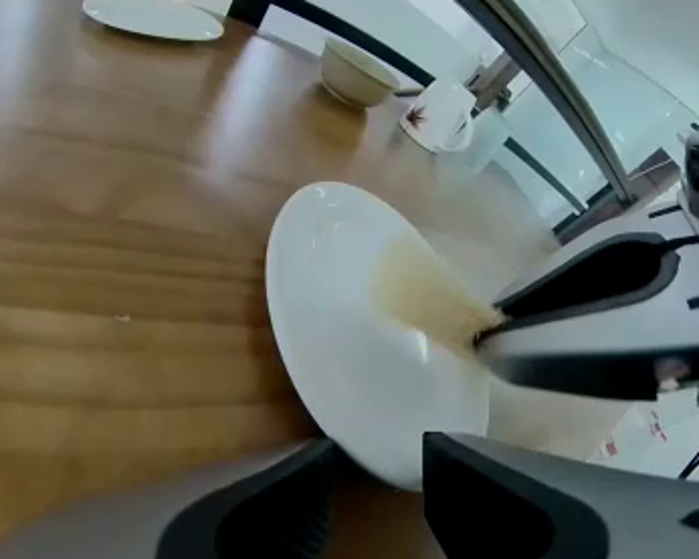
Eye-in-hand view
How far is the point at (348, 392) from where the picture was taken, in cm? 11.7 cm.
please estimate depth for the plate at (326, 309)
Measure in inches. 5.5 in.
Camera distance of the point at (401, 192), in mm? 275 mm.
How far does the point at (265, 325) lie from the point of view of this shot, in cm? 12.8 cm.
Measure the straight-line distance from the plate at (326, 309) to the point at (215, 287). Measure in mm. 49 mm.
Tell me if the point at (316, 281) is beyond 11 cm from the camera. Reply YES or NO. YES.
